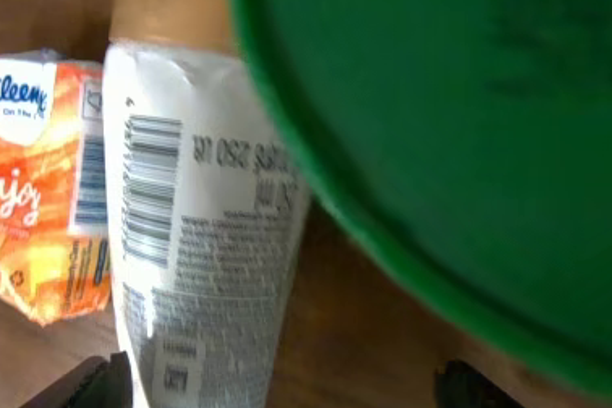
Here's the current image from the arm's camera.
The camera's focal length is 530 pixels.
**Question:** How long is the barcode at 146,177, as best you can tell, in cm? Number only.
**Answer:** 2.5

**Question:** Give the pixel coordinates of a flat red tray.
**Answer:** not in the image

